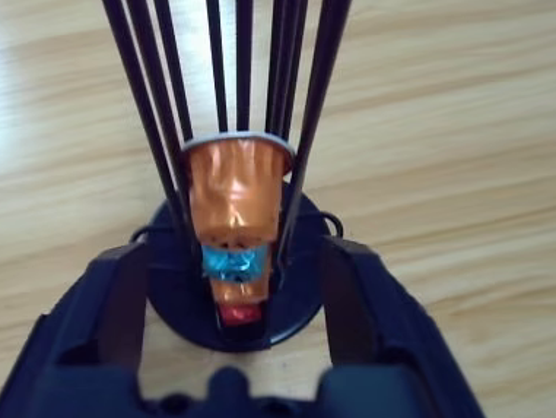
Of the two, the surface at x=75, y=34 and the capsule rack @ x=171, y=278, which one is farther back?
surface at x=75, y=34

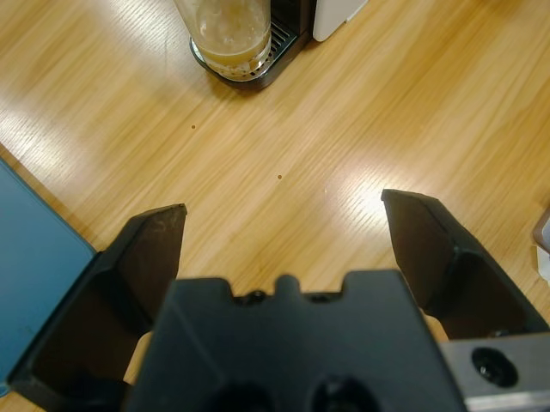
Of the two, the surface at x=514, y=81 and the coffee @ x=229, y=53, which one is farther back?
surface at x=514, y=81

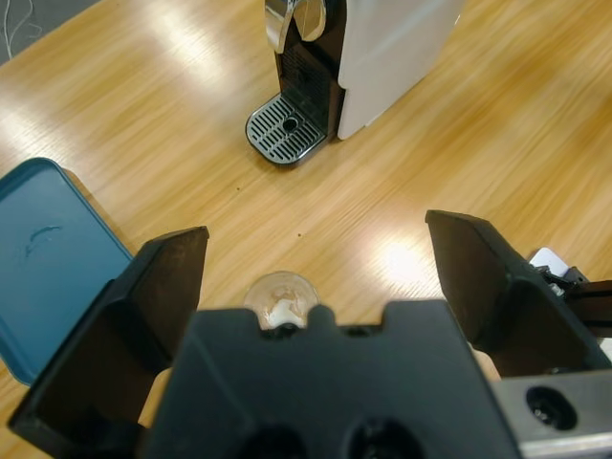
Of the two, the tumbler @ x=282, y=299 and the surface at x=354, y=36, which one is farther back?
tumbler @ x=282, y=299

